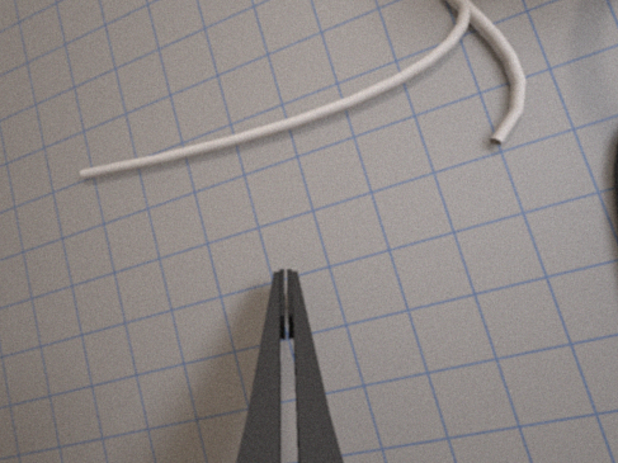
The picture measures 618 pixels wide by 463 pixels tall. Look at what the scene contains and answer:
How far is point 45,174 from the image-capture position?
0.570 ft

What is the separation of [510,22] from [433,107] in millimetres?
46

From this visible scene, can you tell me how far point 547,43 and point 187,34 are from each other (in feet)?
0.548

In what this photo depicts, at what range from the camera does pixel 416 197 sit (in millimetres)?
153

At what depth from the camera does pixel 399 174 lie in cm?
15.5

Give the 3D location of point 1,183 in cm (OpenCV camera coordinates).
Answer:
(-18.3, -2.9, 17.6)

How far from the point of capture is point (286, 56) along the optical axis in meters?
0.168

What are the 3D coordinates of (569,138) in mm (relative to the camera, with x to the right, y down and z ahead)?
(104, -37, 151)

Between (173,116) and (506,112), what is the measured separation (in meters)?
0.156

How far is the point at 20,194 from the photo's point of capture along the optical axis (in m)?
0.174

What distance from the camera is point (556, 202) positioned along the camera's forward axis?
5.84 inches

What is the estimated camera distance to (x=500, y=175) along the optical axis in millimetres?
152

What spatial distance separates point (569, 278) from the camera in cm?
14.4

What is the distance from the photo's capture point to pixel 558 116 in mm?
153

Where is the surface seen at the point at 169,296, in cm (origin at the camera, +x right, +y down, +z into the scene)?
(-7.2, 3.3, 15.8)

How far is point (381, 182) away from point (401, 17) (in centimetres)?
7.7
